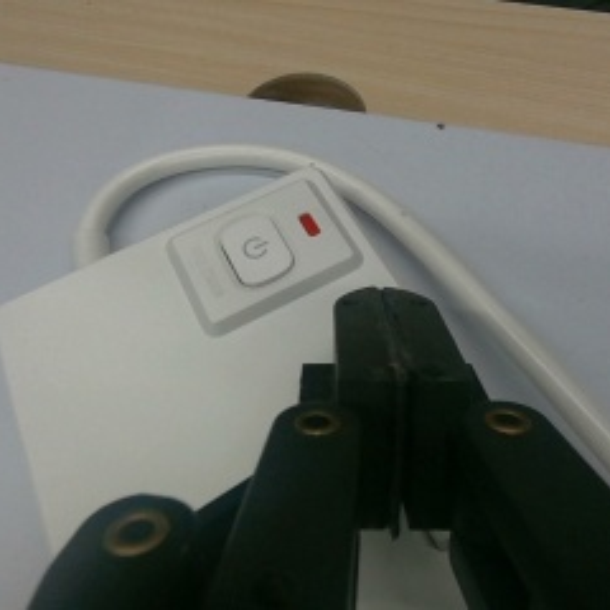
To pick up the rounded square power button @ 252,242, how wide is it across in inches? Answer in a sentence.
Edge to edge, the rounded square power button @ 252,242 spans 0.5 inches.
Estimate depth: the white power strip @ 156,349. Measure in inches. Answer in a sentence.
From the lens, the white power strip @ 156,349 is about 4.6 inches away.
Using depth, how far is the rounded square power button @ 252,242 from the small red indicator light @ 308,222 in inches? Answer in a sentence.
The actual distance between the rounded square power button @ 252,242 and the small red indicator light @ 308,222 is close to 0.5 inches.
